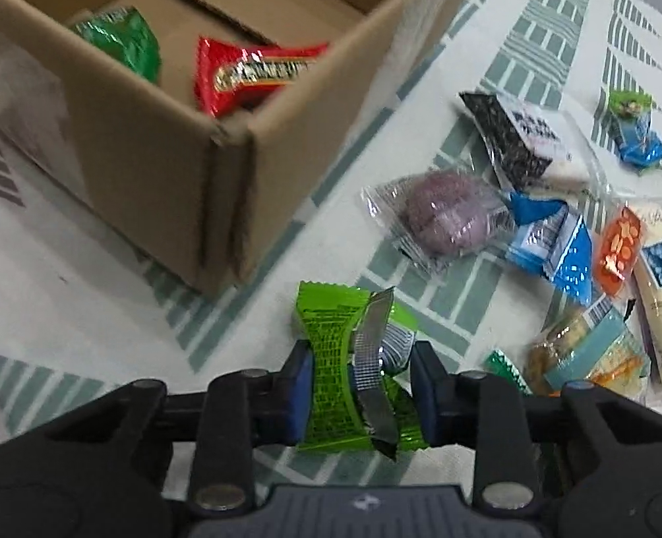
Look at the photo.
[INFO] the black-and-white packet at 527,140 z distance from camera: 21.7 cm.
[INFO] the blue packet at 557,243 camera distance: 19.2 cm.
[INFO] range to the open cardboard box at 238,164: 9.3 cm.
